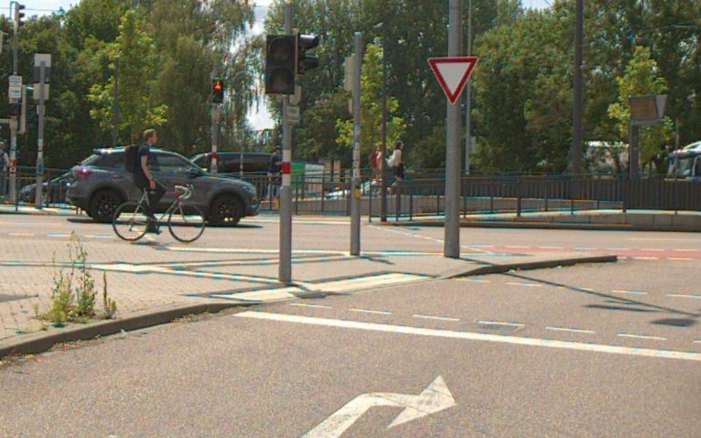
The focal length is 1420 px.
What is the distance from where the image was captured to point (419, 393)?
1020cm

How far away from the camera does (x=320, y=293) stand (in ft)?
57.9

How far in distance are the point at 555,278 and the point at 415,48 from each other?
15.0ft

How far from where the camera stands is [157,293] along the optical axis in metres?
16.6

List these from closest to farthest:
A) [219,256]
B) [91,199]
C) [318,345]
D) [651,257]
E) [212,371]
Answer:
1. [212,371]
2. [318,345]
3. [219,256]
4. [651,257]
5. [91,199]

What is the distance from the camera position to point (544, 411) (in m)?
9.69

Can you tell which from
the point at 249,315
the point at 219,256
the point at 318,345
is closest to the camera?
the point at 318,345

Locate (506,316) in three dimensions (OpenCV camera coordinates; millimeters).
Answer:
(1686, 1009, 15795)

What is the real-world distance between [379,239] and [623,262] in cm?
540

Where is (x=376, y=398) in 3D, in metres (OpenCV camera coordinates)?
(0.17, 1.16, 9.77)

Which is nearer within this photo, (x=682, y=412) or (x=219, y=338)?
(x=682, y=412)

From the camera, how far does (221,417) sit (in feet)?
29.4

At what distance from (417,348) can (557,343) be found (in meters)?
1.55

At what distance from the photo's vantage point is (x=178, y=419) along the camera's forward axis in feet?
28.2

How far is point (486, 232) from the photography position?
3314 cm

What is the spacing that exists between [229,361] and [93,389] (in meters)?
1.87

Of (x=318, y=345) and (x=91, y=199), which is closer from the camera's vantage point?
(x=318, y=345)

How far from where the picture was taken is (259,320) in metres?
14.3

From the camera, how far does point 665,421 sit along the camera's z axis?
9519mm

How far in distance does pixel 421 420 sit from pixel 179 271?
10.9 m

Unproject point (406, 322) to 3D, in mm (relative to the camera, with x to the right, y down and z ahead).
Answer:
(566, 1012, 14703)

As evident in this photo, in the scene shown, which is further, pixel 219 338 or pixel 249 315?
pixel 249 315

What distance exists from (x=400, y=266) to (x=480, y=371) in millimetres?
10442
